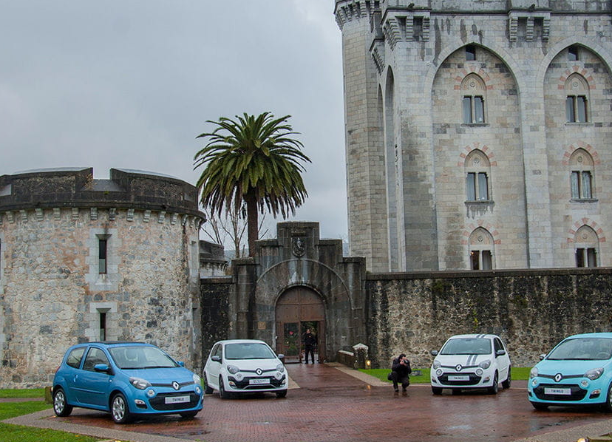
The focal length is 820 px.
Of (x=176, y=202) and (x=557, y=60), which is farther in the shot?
(x=557, y=60)

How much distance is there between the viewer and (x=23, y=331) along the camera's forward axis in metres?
27.9

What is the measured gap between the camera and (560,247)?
40137 mm

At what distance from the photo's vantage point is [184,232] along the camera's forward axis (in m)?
30.9

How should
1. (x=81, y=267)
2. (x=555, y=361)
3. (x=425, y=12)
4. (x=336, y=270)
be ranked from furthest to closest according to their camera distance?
(x=425, y=12) → (x=336, y=270) → (x=81, y=267) → (x=555, y=361)

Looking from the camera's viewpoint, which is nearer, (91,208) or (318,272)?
(91,208)

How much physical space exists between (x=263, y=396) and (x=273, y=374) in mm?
1248

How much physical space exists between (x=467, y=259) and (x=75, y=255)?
1935 centimetres

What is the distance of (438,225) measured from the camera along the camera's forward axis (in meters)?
39.6

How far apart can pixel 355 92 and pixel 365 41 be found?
3073 mm

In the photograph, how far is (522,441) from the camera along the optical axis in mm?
12350

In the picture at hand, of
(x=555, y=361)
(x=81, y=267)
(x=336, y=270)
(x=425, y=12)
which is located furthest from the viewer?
(x=425, y=12)

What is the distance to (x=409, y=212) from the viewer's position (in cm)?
3909

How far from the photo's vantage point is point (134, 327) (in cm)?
2841

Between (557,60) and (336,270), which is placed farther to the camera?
(557,60)

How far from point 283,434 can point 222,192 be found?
2744cm

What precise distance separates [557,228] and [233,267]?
17140mm

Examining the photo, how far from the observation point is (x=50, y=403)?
809 inches

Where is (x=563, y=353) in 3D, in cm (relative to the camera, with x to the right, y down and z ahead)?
(546, 281, 1716)

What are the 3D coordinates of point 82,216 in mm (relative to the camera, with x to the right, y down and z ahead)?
(-7704, -165, 28431)

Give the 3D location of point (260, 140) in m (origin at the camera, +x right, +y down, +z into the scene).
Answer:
(-2.27, -4.04, 40.94)

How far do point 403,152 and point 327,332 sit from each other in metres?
10.6

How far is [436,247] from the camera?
3923cm
